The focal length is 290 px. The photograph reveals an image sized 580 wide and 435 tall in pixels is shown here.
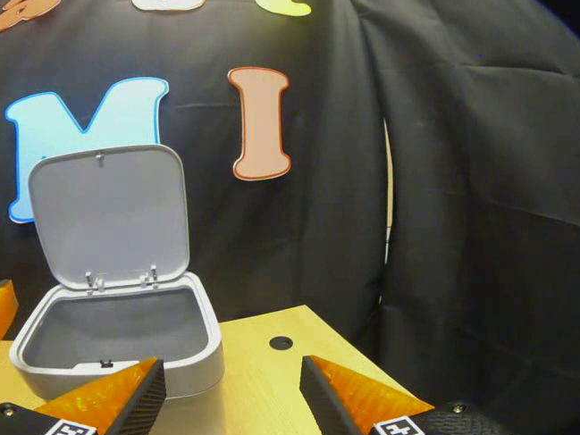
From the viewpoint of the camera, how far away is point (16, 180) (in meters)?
0.358

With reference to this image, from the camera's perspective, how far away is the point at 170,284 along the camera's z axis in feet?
1.069

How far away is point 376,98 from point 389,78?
0.079m

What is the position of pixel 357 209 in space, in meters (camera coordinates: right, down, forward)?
(0.178, -0.026, 0.747)

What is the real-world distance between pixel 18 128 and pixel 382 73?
2.840 ft

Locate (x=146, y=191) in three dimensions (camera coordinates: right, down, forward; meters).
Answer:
(-0.157, -0.035, 0.288)

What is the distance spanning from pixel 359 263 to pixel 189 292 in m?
0.551

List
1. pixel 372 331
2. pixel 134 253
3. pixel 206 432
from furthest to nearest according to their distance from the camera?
1. pixel 372 331
2. pixel 134 253
3. pixel 206 432

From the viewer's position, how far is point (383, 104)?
692 millimetres

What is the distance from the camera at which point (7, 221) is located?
35.9cm

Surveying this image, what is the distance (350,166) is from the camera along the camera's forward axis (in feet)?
2.395

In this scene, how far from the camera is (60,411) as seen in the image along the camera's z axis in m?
0.054

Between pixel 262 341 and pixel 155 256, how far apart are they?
39.9 centimetres

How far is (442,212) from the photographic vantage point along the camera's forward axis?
61.6cm

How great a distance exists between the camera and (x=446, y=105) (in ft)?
1.836

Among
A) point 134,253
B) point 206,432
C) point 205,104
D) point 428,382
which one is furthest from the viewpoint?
point 428,382

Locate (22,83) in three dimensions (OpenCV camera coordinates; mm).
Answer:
(-508, -342, 328)

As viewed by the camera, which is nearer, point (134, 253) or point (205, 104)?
point (134, 253)

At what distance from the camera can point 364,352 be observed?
2.733 ft

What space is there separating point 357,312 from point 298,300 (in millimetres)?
189

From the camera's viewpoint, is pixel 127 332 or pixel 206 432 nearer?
pixel 206 432

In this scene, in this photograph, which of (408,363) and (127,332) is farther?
(408,363)

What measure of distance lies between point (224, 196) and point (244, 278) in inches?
9.37
